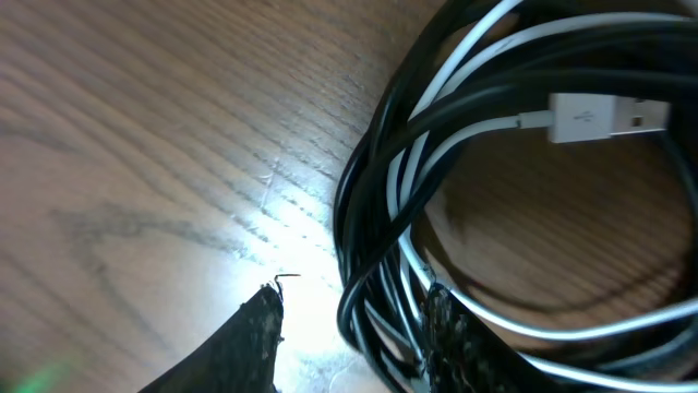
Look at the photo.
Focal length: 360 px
Distance from camera: which is greater, point (41, 66) or point (567, 43)? Looks like point (41, 66).
Between point (68, 259) and point (585, 173), which is further from where the shot was taken? Point (68, 259) is the farther one.
From the camera, how far is point (467, 143)? 112mm or so.
Please tell me the depth of point (224, 85) as seen from the camera. Estimated at 120mm.
Please tell me the depth of point (608, 123) as seen from the camera. 101mm.
